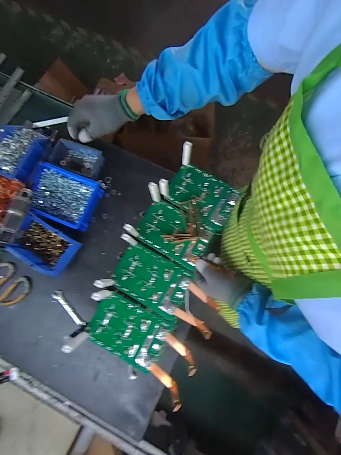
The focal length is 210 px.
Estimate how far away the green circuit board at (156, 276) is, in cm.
48.7
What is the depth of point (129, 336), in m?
0.46
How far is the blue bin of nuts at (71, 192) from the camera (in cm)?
63.7
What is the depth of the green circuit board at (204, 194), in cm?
52.4
